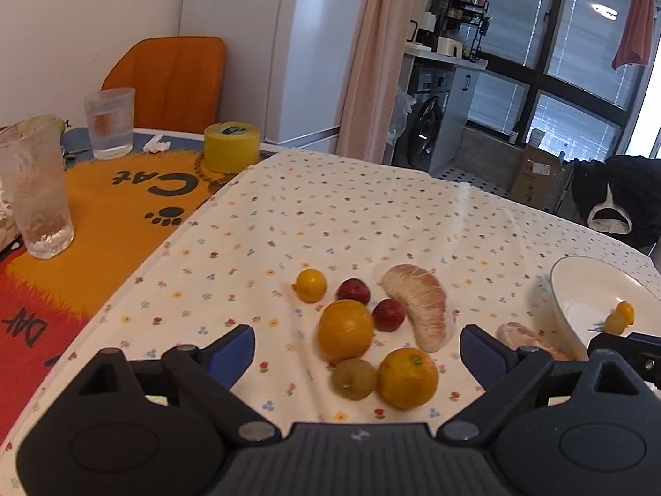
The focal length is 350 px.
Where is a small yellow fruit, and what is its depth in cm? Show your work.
Position in the image: (309, 285)
Opposite edges: (299, 297), (322, 273)
Apparent span = sqrt((322 - 299)**2 + (297 - 273)**2) = 33 px
Actual span ~ 2.6 cm
Distance from the camera = focal length * actual span / apparent span = 350 * 2.6 / 33 = 27.6 cm
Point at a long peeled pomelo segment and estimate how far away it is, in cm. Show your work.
Position in the image: (410, 285)
Opposite edges: (407, 313), (444, 290)
Apparent span = sqrt((444 - 407)**2 + (313 - 290)**2) = 44 px
Actual span ~ 3.6 cm
Distance from the camera = focal length * actual span / apparent span = 350 * 3.6 / 44 = 28.6 cm
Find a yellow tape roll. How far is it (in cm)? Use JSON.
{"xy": [231, 145], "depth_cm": 41.6}
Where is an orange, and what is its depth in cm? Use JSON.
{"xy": [408, 374], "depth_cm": 20.1}
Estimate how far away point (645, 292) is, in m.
0.318
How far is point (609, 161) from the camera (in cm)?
105.0
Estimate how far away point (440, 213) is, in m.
0.429
